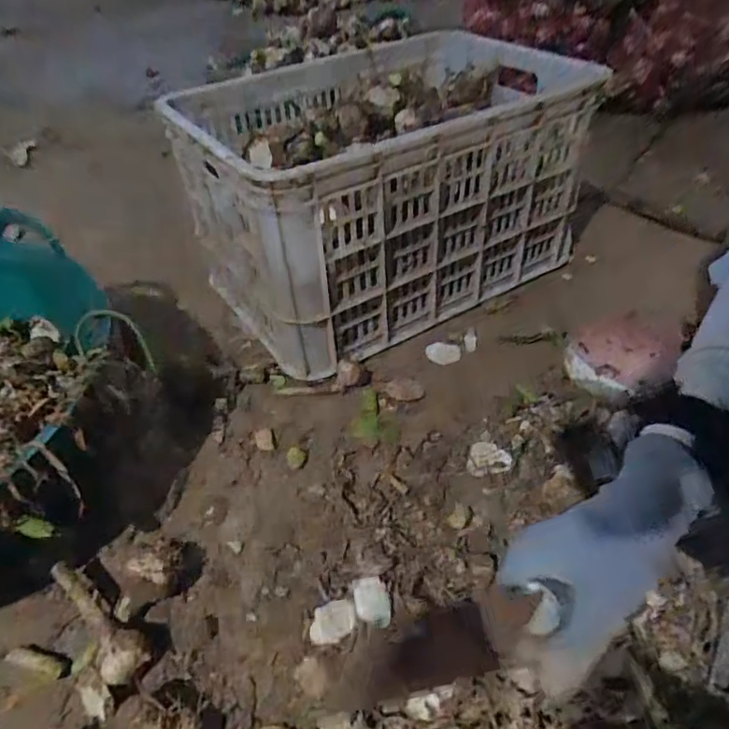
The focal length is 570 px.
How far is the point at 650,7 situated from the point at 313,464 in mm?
1133

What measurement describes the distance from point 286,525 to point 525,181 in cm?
52.4

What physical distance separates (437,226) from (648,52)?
0.814 meters

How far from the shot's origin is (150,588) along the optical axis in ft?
1.703

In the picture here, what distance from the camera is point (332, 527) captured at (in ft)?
1.930

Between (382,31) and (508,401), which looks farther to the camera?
(382,31)

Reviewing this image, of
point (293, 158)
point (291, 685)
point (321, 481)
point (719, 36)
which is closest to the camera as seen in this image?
point (291, 685)

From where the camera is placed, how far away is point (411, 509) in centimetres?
59.8

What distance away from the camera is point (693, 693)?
0.432 meters

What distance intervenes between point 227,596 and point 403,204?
45.5cm

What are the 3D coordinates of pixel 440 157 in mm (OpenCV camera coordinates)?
(85, -232, 637)

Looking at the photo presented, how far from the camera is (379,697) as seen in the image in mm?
469

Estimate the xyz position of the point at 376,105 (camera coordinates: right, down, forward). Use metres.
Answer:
(0.015, -0.327, 0.719)

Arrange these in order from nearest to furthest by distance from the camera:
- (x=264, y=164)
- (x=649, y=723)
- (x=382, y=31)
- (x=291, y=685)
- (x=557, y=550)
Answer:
(x=557, y=550) → (x=649, y=723) → (x=291, y=685) → (x=264, y=164) → (x=382, y=31)

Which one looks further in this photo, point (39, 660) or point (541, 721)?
point (39, 660)

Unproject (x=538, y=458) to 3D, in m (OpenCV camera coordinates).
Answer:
(0.190, 0.102, 0.620)

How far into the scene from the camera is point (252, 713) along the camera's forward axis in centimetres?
47.5

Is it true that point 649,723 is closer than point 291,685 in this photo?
Yes

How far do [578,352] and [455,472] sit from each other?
0.212 meters

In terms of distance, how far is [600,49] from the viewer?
3.741ft

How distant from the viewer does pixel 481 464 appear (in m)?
0.631

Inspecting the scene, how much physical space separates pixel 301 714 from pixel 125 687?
149 millimetres

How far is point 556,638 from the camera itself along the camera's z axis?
0.279 metres
